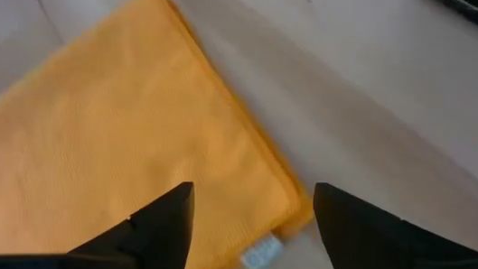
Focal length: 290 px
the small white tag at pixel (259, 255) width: 1.2 cm.
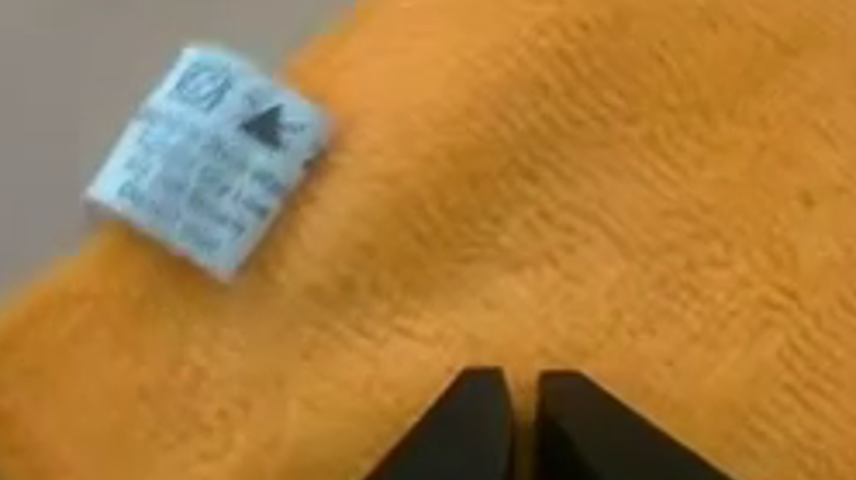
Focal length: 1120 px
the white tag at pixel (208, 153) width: 1.8 cm.
